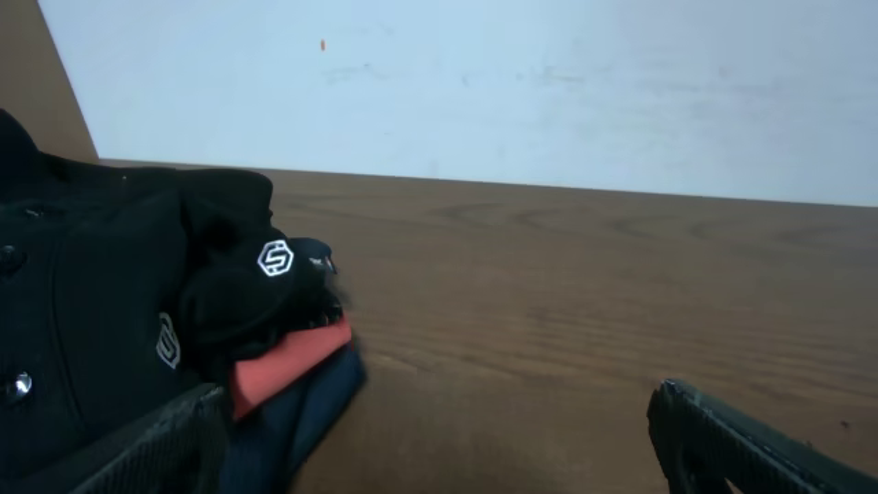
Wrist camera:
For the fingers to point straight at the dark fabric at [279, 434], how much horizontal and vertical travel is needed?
Jog 0.082 meters left and 0.111 meters down.

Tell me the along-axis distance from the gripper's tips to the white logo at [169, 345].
0.064 meters from the fingertips.

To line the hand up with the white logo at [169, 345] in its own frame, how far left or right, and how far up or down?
Move the gripper 0.103 meters left and 0.035 meters down.

